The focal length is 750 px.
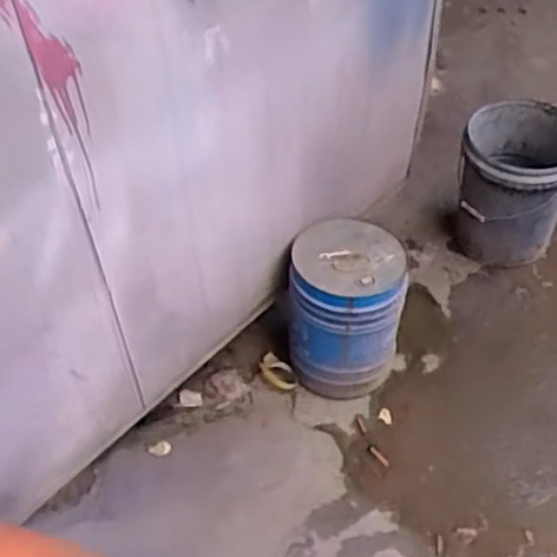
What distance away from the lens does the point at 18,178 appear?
1080mm

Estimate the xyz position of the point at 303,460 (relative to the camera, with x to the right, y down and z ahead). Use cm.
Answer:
(6.3, 43.7, 177.8)

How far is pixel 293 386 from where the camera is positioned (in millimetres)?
1958

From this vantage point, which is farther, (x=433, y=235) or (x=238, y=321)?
(x=433, y=235)

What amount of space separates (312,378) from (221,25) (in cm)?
96.7

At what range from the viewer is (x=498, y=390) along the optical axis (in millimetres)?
1953

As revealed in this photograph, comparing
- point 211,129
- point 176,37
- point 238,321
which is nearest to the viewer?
point 176,37

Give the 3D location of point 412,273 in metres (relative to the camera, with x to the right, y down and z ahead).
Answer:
(0.415, -0.016, 2.276)

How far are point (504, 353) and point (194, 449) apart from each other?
876 millimetres

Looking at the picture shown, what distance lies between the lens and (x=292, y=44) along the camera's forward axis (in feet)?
4.61

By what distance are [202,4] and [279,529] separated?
42.89 inches

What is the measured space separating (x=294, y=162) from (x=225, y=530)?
82.8 centimetres

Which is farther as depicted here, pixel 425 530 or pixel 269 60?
pixel 425 530

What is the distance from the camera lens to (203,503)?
1.71 meters

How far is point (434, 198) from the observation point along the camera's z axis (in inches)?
91.90

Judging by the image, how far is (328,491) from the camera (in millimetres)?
1716

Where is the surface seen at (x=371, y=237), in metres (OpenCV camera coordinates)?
(0.230, -0.100, 1.830)

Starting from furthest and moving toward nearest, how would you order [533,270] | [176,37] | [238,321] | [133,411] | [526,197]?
[533,270] → [526,197] → [238,321] → [133,411] → [176,37]

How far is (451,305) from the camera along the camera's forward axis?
83.02 inches

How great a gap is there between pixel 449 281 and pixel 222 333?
81.3 centimetres

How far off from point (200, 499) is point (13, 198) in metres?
0.90

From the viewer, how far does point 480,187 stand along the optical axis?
203.9cm
